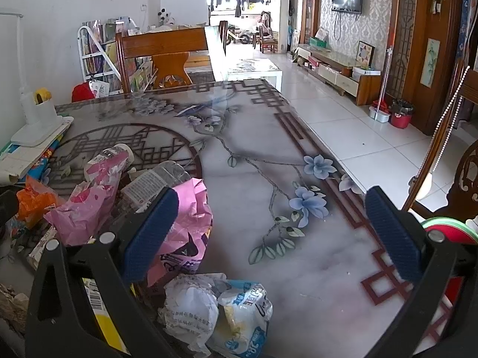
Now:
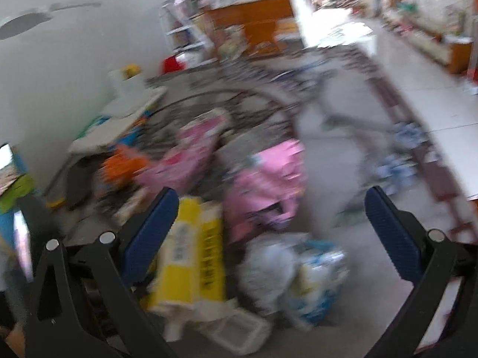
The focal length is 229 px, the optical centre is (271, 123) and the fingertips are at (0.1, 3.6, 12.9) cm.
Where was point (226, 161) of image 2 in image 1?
[133, 200]
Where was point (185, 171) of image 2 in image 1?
[93, 210]
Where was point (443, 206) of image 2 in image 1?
[362, 231]
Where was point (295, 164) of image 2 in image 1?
[203, 202]
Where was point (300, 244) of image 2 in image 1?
[219, 284]
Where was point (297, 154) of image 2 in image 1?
[205, 191]
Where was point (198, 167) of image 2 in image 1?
[106, 206]
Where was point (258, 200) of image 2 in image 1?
[170, 241]
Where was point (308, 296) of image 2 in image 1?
[239, 335]
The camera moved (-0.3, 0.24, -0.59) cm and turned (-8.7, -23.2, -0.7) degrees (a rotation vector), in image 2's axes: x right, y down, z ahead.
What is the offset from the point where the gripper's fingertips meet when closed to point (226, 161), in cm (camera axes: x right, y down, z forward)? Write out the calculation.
In image 1: (133, 200)
Lens distortion: too large to triangulate
Depth ≈ 28.5 cm
Right of the camera ≈ -5.8 cm
Down from the camera ≈ 4.9 cm
From the fingertips = (right, down, depth) − fingertips = (-5.8, 4.9, 28.5) − (0.1, 3.6, 12.9) = (-5.9, 1.3, 15.6) cm
Between the fingers? no
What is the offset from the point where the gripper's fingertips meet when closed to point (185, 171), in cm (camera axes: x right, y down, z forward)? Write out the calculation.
In image 1: (93, 210)
Lens distortion: too large to triangulate
Depth ≈ 25.7 cm
Right of the camera ≈ -10.4 cm
Down from the camera ≈ 5.8 cm
From the fingertips = (right, down, depth) − fingertips = (-10.4, 5.8, 25.7) − (0.1, 3.6, 12.9) = (-10.5, 2.2, 12.8) cm
Between the fingers? no
